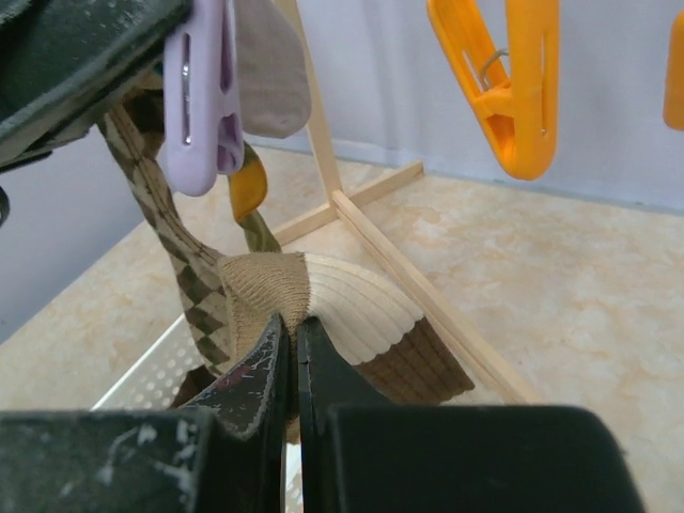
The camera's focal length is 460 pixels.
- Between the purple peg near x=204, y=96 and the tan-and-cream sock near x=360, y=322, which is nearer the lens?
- the purple peg
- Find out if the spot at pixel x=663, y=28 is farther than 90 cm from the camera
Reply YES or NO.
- NO
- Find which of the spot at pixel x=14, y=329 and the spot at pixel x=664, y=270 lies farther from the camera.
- the spot at pixel x=14, y=329
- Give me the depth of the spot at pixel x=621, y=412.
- 38.8 cm
